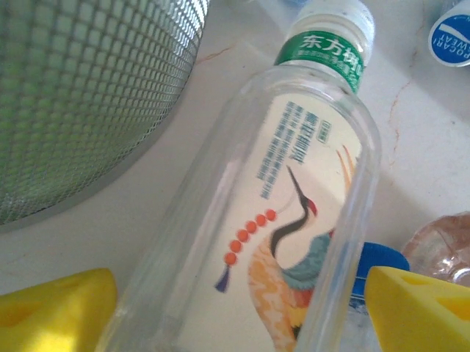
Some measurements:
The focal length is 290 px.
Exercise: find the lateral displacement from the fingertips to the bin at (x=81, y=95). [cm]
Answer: 3.5 centimetres left
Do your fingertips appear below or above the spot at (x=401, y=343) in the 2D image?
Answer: above
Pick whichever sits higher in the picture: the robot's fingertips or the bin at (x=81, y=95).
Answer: the bin at (x=81, y=95)
